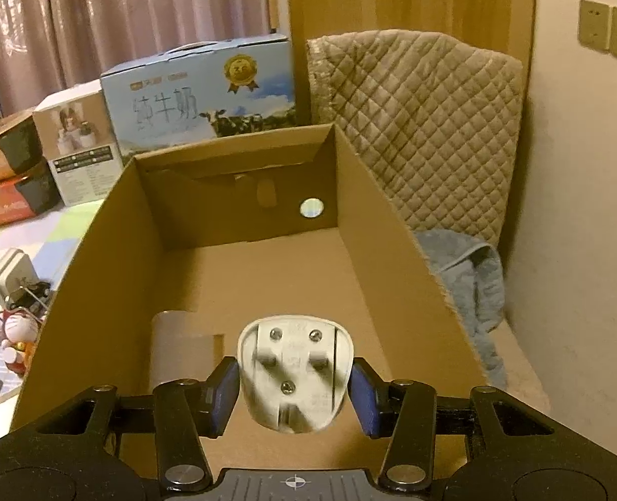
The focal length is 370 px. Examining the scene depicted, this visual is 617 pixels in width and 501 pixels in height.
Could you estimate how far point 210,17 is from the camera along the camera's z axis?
1.19 meters

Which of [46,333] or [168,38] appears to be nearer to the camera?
[46,333]

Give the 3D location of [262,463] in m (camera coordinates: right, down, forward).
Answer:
(-0.031, 0.146, 0.230)

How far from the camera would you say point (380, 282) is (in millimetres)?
290

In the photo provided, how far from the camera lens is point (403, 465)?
0.191 feet

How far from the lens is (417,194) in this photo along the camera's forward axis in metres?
0.71

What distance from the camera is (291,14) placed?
0.57m

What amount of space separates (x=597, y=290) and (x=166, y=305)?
0.70 metres

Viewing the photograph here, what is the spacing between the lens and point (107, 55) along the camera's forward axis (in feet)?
3.97

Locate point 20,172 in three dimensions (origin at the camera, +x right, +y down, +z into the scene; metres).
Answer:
(-0.473, -0.140, 0.487)

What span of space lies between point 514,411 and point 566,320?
0.75 metres

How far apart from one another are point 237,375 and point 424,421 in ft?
0.23

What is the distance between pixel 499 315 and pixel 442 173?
0.31 metres

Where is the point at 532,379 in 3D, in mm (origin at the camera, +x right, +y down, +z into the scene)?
(434, 239, 606)

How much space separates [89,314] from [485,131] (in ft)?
2.30

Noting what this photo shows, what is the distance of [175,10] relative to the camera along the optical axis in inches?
46.02

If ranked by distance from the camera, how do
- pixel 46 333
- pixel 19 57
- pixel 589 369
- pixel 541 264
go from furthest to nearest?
1. pixel 19 57
2. pixel 541 264
3. pixel 589 369
4. pixel 46 333

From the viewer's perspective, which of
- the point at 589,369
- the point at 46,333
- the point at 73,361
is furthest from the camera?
the point at 589,369

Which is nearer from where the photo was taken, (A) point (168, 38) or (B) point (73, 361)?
(B) point (73, 361)

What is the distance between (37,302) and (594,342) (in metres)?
0.88

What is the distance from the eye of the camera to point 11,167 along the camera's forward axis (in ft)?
1.53

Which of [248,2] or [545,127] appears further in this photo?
[248,2]

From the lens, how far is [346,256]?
0.41 meters
